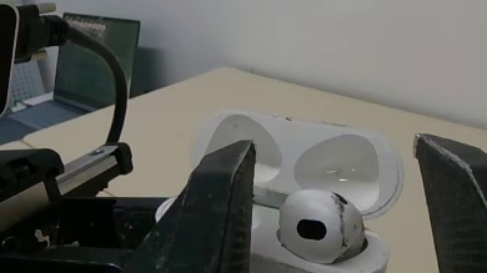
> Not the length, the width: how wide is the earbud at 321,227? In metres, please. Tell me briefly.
Best guess: 0.017 m.
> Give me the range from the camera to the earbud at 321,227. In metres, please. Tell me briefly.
I'd estimate 0.098 m.
